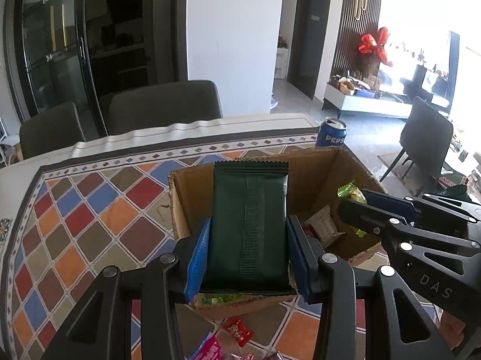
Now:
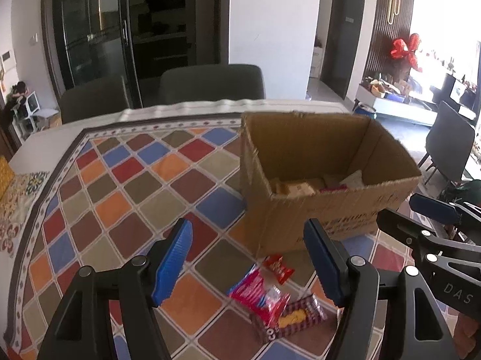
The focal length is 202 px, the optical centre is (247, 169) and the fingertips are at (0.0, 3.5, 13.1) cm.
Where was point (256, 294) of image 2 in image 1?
out of view
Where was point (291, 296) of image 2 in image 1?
[254, 356]
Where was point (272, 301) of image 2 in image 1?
out of view
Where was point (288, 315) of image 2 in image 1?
out of view
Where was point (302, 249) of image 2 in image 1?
[262, 308]
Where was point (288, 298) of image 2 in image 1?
[251, 359]
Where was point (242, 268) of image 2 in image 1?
[199, 334]
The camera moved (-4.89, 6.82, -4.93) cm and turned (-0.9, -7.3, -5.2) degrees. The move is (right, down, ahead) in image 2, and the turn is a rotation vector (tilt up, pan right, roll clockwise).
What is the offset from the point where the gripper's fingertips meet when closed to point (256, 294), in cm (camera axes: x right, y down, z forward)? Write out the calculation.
Same point in image 1: out of view, so can't triangulate
Depth by eye ≈ 20.3 cm
Right of the camera ≈ 1.0 cm
Down from the camera ≈ 14.5 cm
From the fingertips = (right, down, depth) - fingertips = (1.0, 14.5, 20.3) - (0.0, 3.5, 13.1) = (1.0, 11.0, 7.2) cm
Would closing now pinch that exact spot? no
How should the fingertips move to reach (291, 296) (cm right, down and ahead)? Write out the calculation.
Same point in image 1: (254, 356)
Lens distortion: too large to triangulate
Depth by eye ≈ 23.0 cm
Right of the camera ≈ 5.9 cm
Down from the camera ≈ 17.2 cm
From the fingertips = (right, down, depth) - fingertips = (5.9, 17.2, 23.0) - (0.0, 3.5, 13.1) = (5.9, 13.7, 9.9) cm
Would closing now pinch that exact spot? no
